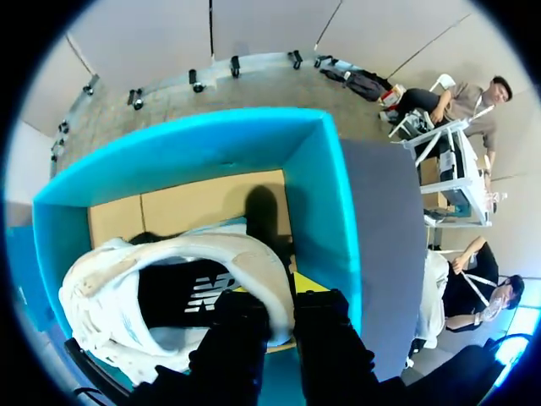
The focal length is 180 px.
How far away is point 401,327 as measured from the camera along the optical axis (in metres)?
0.29

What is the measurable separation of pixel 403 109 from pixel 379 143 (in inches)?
52.93

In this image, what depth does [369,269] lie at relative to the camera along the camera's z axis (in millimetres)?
275

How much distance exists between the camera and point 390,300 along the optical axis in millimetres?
281

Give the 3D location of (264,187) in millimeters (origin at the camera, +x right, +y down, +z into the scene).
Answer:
(-24, -28, 236)

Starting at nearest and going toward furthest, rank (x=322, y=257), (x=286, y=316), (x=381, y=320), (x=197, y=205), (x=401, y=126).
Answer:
(x=286, y=316)
(x=322, y=257)
(x=197, y=205)
(x=381, y=320)
(x=401, y=126)

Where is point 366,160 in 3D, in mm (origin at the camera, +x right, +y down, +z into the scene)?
(152, -86, 287)

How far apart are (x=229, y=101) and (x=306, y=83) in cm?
62.1

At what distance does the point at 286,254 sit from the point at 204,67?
1315 millimetres

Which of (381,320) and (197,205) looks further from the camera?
(381,320)

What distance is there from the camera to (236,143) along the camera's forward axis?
5.29 inches

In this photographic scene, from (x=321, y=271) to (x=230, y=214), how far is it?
0.438 feet

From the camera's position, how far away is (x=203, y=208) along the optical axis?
217mm

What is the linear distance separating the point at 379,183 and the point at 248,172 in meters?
0.23

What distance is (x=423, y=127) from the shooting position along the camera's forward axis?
1292 millimetres

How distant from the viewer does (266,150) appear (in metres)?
0.16

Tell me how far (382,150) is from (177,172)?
0.34m

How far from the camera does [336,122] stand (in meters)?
1.17

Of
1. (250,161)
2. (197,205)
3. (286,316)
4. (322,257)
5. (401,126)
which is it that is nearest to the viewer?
(286,316)

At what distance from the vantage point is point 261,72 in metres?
1.07

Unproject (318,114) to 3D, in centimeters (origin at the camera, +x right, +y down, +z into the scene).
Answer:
(2.5, -6.6, 11.1)

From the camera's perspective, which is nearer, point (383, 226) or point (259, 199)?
point (259, 199)

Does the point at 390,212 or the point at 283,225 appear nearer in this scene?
the point at 283,225
